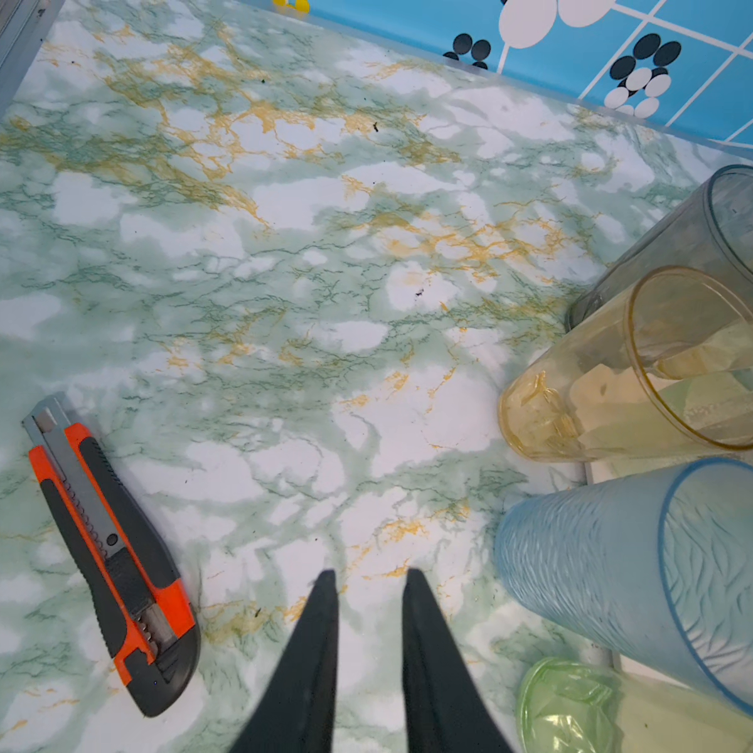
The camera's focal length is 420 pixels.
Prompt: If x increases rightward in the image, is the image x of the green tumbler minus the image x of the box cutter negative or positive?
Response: Positive

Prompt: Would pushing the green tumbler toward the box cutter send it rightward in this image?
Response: No

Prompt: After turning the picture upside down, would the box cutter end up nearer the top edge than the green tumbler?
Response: No

